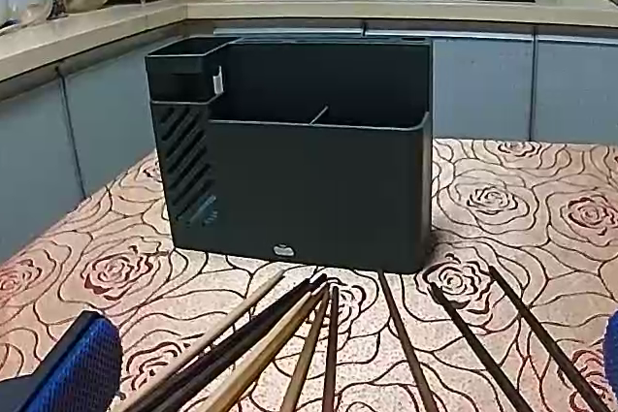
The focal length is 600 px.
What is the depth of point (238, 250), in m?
0.46
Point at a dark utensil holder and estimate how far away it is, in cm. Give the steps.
Pixel: (311, 184)
Edges: (292, 37), (292, 261)
Apparent size = 261 − 37 = 224 px
Physical size ≈ 17.0 cm
Distance = focal length × physical size / apparent size = 600 × 17.0 / 224 = 45.5 cm
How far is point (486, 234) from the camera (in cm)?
48.7
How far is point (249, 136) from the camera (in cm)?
42.2
